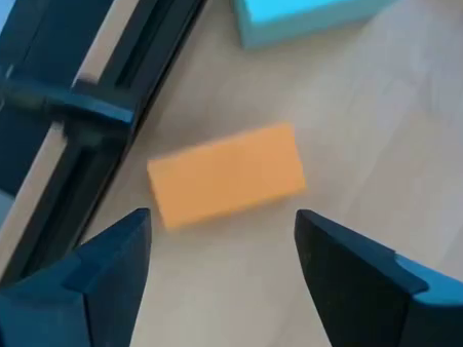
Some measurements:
Input: Is the teal block at 309,6 to the gripper's left or to its right? Reply in plain English.
Output: It's right for the teal block at 309,6.
Input: find the forward offset of the teal block at 309,6 from the fingertips along the approach axis
Reply in plain English.
Output: Roughly 2.8 cm.
Input: What's the camera depth reading for the orange block at 226,176? Reply in plain English.
Output: Approximately 13.2 cm.
